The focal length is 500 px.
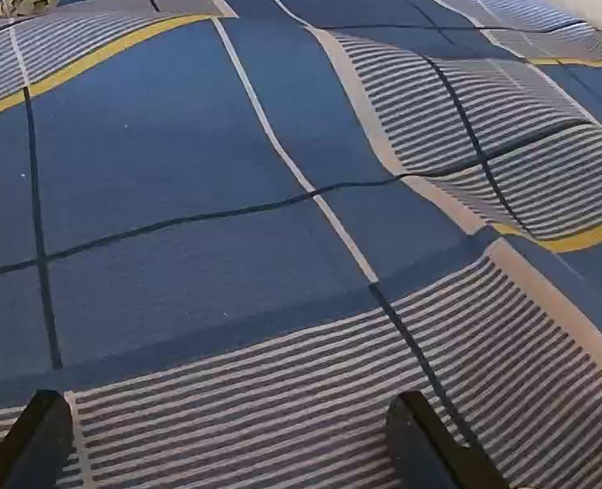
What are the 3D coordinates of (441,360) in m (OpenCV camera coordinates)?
(0.038, 0.031, 0.129)

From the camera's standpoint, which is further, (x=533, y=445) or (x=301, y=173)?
(x=301, y=173)

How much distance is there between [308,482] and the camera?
0.341 feet

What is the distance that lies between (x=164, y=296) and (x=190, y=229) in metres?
0.027

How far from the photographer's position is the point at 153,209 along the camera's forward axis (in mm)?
160

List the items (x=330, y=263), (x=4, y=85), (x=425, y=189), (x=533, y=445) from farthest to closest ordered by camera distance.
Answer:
(x=4, y=85) → (x=425, y=189) → (x=330, y=263) → (x=533, y=445)

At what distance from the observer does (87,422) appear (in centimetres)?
10.6

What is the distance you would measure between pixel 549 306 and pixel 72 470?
129 mm

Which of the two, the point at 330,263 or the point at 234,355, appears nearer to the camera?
the point at 234,355

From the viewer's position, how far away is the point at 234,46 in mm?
196

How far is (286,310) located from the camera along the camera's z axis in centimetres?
13.7

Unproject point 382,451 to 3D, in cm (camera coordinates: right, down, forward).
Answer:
(2.0, 4.9, 11.1)

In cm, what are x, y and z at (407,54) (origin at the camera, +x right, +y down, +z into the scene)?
(4.6, -7.9, 19.6)

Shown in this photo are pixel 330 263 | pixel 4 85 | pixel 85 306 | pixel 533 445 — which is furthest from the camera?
pixel 4 85

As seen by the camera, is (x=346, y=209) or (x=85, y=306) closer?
(x=85, y=306)

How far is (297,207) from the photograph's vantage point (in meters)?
0.166

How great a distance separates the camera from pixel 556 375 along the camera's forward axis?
0.114 metres

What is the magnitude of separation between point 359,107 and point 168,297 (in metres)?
0.109

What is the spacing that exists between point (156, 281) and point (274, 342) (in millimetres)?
39

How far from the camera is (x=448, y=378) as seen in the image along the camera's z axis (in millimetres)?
126

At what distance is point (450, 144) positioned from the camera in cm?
19.1

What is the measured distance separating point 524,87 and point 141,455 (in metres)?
0.257
